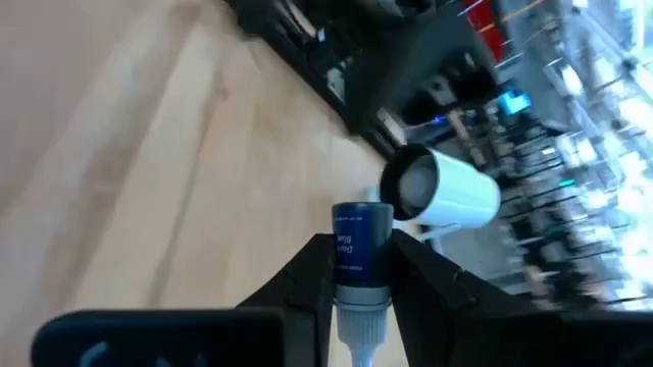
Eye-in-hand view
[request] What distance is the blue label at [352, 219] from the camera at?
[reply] 9.3 cm
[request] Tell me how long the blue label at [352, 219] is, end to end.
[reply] 2.1 cm
